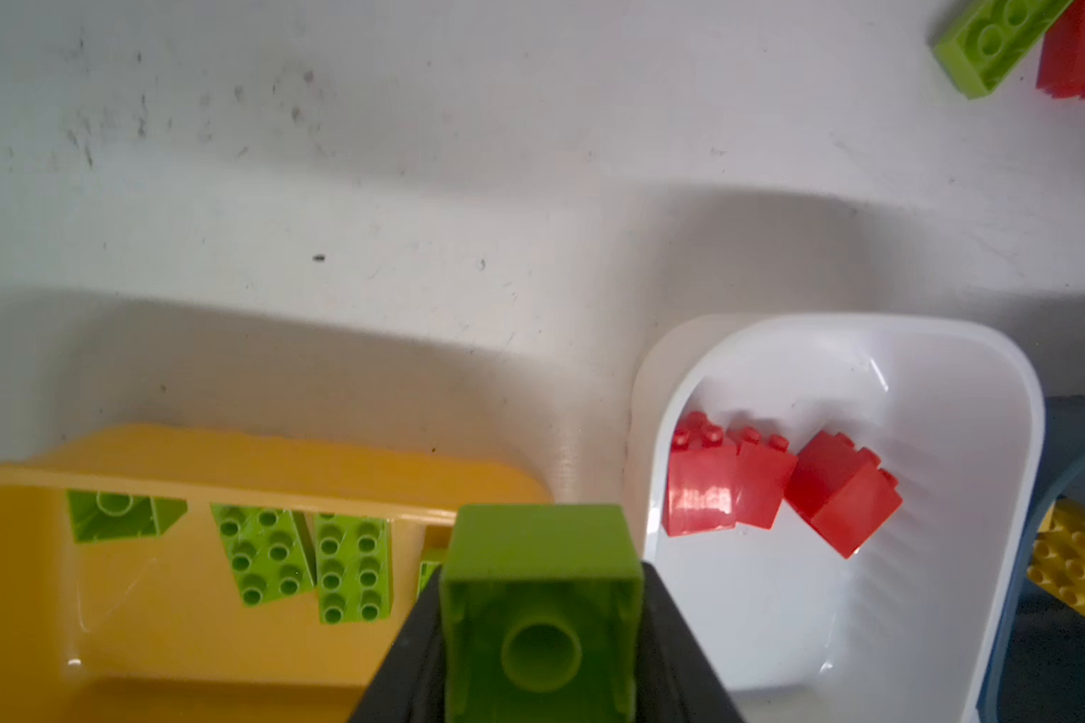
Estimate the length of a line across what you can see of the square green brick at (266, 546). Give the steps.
Actual span ≈ 3.5 cm
Edge pixels: (227, 557), (307, 535)
Span in pixels = sqrt((307 - 227)^2 + (557 - 535)^2) = 83 px
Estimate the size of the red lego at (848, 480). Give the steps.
Actual span ≈ 4.4 cm
Edge pixels: (807, 521), (875, 454)
Span in pixels = sqrt((875 - 807)^2 + (521 - 454)^2) = 95 px
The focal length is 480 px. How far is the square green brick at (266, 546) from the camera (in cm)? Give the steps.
Distance from the camera = focal length * actual span / span in pixels = 480 * 3.5 / 83 = 20.2 cm
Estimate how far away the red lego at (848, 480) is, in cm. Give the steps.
Distance from the camera = focal length * actual span / span in pixels = 480 * 4.4 / 95 = 22.2 cm
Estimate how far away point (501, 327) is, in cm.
22.1
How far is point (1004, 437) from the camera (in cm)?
19.8
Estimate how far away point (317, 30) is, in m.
0.190
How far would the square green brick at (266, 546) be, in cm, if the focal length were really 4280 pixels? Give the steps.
Distance from the camera = focal length * actual span / span in pixels = 4280 * 3.5 / 83 = 180.5 cm
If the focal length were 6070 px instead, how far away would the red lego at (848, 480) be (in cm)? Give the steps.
Distance from the camera = focal length * actual span / span in pixels = 6070 * 4.4 / 95 = 281.1 cm
